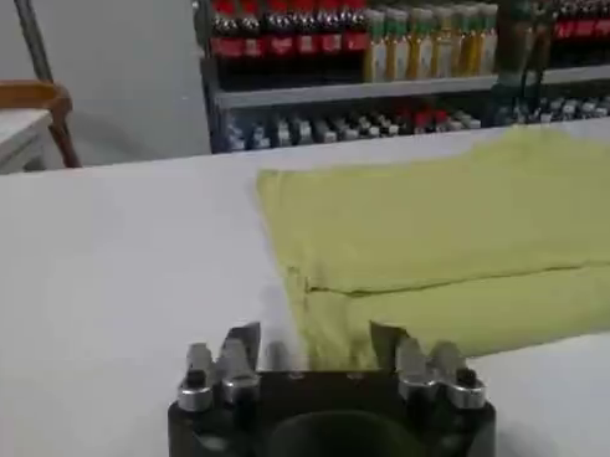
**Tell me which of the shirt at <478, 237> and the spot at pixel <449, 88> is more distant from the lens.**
the spot at pixel <449, 88>

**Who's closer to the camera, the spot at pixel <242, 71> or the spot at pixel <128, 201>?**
the spot at pixel <128, 201>

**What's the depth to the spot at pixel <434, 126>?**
136.9 cm

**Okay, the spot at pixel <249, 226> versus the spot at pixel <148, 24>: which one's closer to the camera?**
the spot at pixel <249, 226>

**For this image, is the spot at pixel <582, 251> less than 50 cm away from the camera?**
yep

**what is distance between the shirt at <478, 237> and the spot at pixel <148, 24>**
162.5 cm

